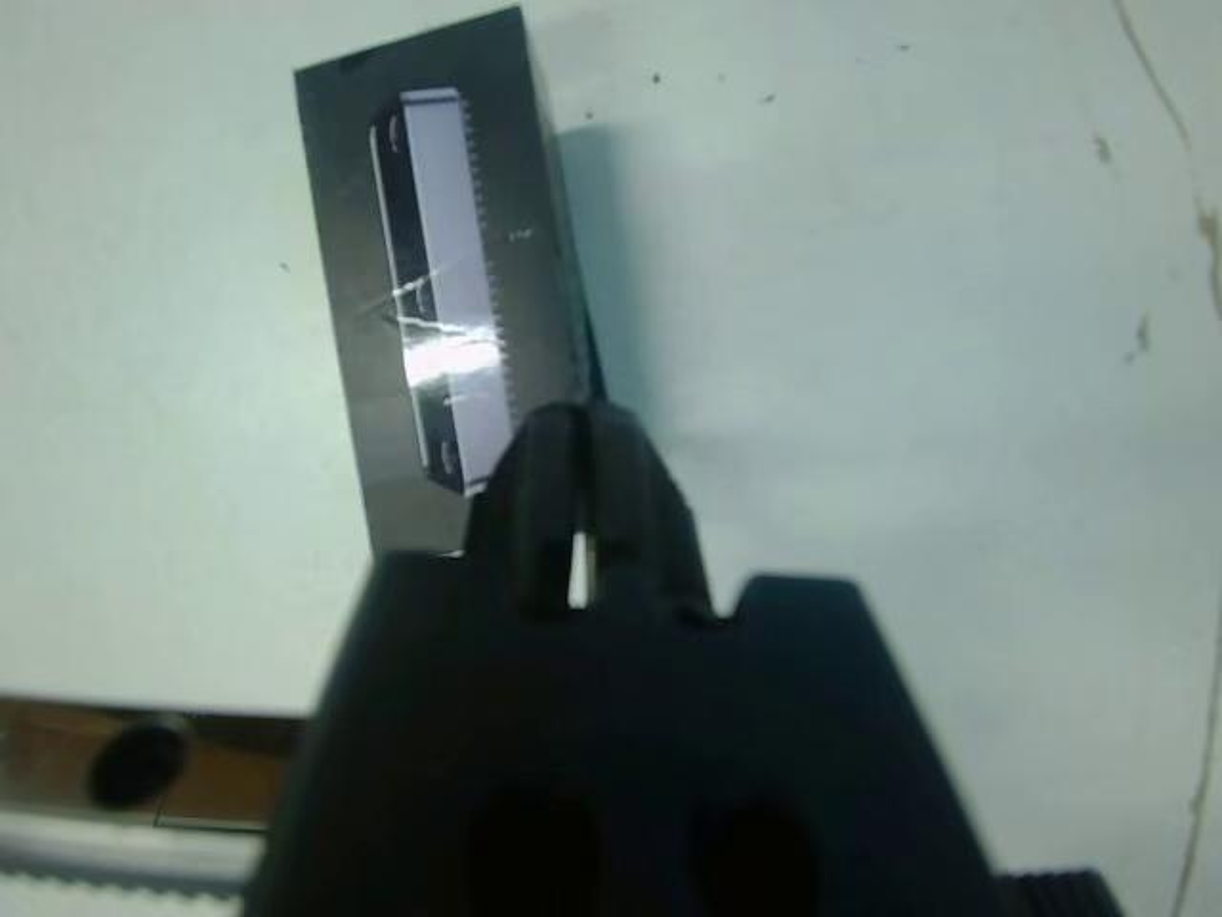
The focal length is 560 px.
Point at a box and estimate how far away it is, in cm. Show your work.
Position in the image: (426, 128)
Opposite edges: (332, 305), (574, 263)
Span in the image = √((574 - 332)² + (305 - 263)²) = 246 px
True span ≈ 5.8 cm
Distance = focal length · true span / span in the image = 560 · 5.8 / 246 = 13.2 cm
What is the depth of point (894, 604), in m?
0.158
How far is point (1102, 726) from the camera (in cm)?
15.0
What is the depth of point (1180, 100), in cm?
13.6
